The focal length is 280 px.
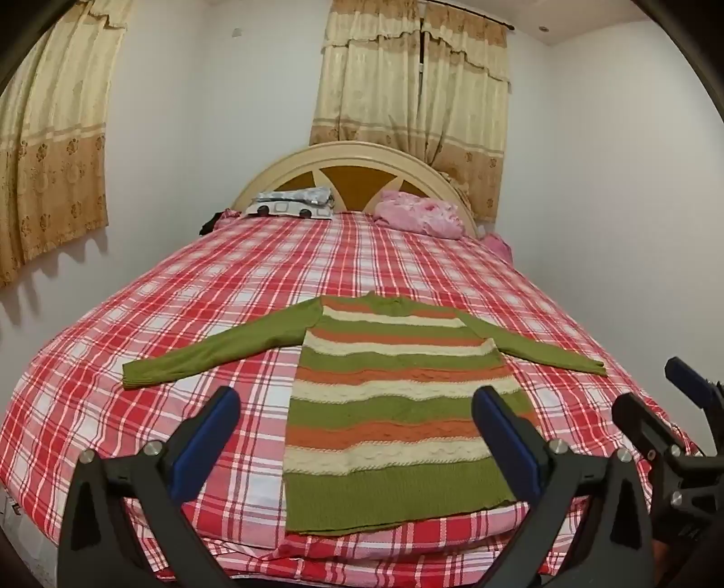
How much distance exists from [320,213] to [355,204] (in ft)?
1.208

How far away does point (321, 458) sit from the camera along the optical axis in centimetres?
30.3

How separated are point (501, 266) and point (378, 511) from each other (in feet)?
4.037

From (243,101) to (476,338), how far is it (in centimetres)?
221.1

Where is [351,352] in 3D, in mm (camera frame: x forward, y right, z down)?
(497, -4, 79)

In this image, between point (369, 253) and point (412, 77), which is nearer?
point (369, 253)

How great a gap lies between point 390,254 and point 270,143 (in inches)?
55.89

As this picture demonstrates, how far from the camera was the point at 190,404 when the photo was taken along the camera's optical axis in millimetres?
339

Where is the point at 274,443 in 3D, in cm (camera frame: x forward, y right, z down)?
(31.5, -10.3, 17.5)

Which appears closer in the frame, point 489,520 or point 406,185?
point 489,520

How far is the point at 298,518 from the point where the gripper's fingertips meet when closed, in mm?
225

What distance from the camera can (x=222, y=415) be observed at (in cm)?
9.3

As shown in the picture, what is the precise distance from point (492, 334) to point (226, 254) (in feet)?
3.013

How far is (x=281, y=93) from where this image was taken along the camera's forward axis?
5.029 feet

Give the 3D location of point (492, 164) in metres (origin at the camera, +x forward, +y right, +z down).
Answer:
(1.704, 1.052, -1.100)

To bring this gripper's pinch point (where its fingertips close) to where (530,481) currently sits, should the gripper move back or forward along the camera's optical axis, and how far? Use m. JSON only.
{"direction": "back", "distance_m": 0.074}

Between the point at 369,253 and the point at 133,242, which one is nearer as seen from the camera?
the point at 369,253

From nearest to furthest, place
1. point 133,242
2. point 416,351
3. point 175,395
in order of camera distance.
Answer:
point 175,395 → point 416,351 → point 133,242

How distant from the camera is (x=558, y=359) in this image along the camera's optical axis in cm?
50.7

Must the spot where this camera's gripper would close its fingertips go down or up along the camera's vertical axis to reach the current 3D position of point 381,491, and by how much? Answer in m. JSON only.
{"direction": "down", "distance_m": 0.176}

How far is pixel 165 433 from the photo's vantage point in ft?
0.944

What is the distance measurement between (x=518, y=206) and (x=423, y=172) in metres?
0.865

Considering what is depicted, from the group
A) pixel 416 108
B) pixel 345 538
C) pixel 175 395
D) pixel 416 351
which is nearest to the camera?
pixel 345 538

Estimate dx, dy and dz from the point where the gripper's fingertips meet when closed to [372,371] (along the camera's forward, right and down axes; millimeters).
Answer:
(313, 30, 68)

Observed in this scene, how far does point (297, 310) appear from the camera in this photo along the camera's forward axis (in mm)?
605

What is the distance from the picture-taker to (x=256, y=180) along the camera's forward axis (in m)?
1.802

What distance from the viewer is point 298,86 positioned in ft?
4.956
